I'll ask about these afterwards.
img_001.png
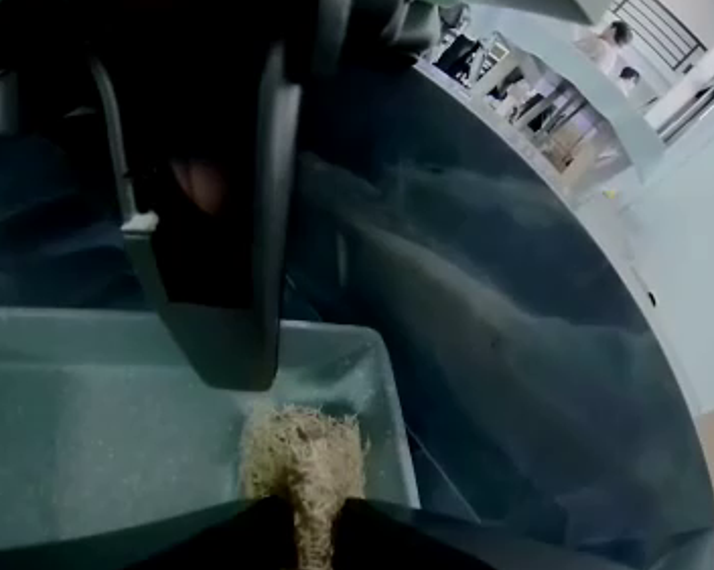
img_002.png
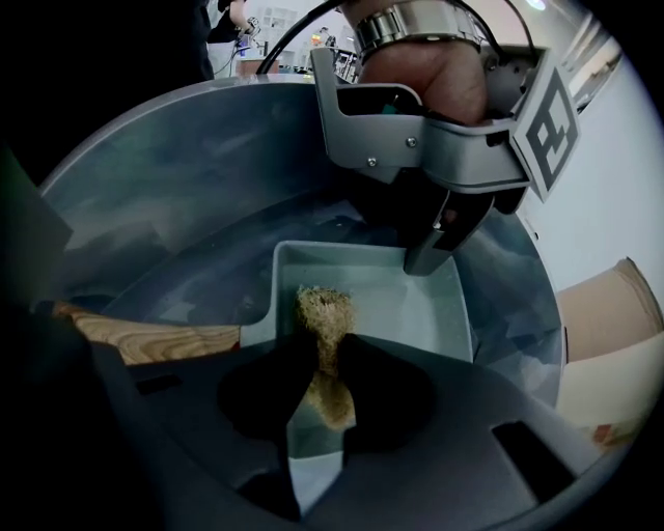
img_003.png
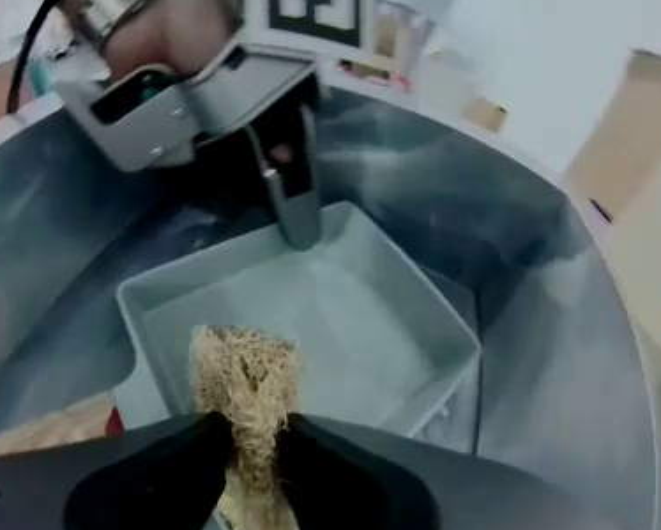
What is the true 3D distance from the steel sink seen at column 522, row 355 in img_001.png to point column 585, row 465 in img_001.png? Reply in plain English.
roughly 62 mm
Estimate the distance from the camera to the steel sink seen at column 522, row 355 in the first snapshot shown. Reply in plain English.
112 mm or so.
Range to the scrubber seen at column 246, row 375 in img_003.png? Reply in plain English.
That's 95 mm.
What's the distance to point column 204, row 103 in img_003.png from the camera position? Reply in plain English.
Depth: 96 mm.
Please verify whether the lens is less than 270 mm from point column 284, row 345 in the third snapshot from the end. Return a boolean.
true
